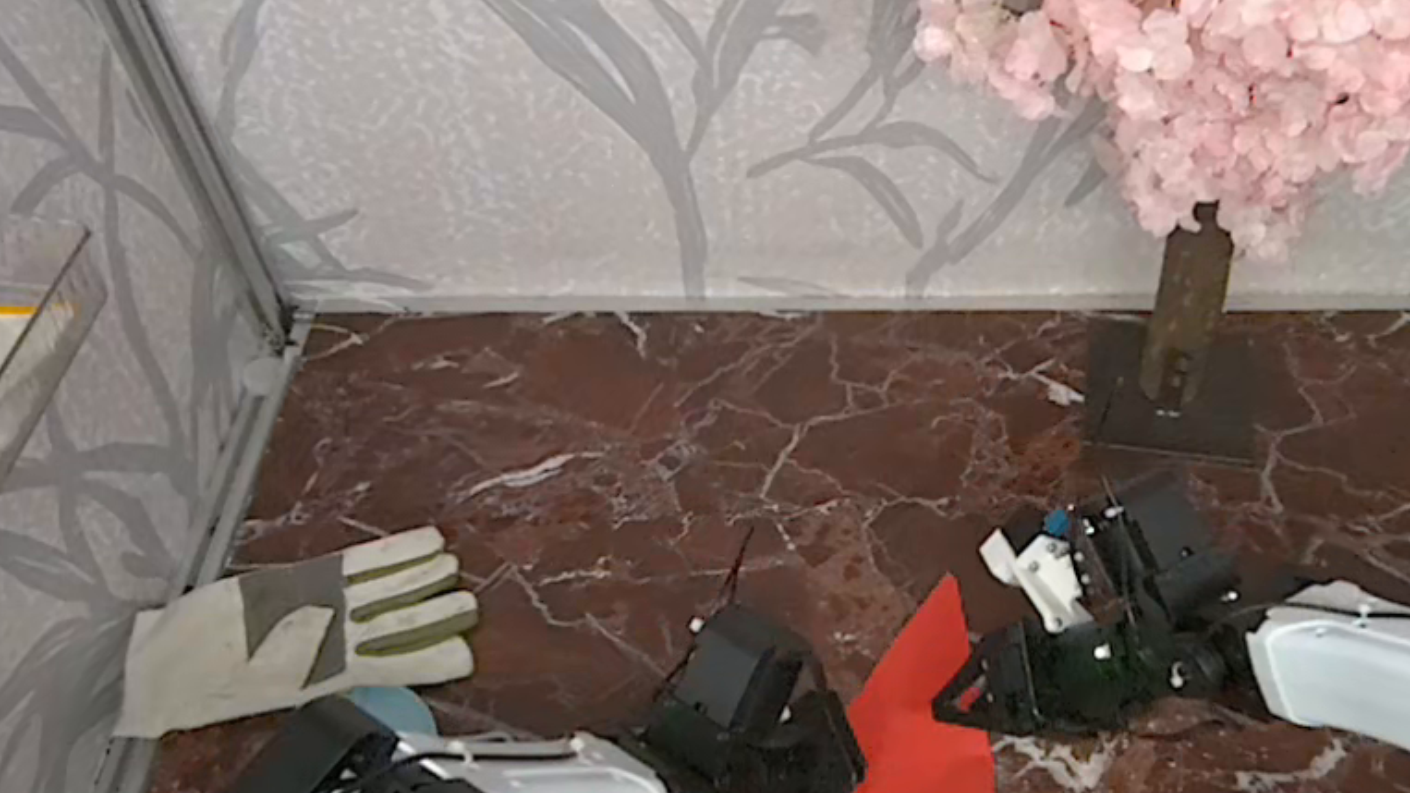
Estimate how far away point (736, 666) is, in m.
0.75
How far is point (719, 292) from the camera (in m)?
1.27
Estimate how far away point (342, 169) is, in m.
1.16
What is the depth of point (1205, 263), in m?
1.03
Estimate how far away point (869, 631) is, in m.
1.02
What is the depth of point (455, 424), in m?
1.16
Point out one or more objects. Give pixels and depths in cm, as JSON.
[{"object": "white grey work glove", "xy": [390, 612], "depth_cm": 101.9}]
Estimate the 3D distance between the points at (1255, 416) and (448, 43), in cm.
72.7
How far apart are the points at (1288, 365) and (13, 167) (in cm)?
99.4
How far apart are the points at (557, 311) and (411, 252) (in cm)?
14.1
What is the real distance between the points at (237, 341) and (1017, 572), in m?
0.77
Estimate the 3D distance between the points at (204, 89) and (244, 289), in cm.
20.2
